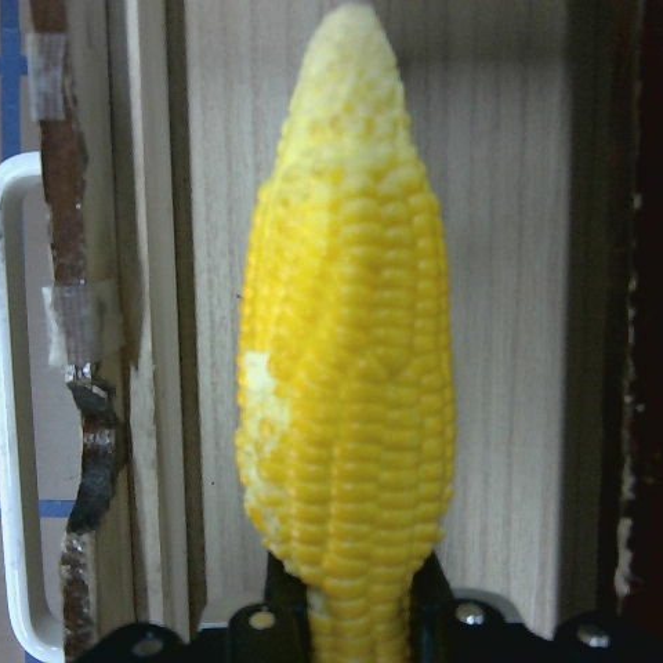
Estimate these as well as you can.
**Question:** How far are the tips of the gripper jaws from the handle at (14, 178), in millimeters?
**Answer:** 149

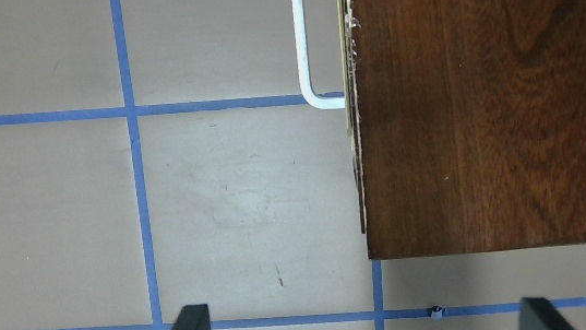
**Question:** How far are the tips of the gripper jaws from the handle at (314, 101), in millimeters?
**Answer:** 208

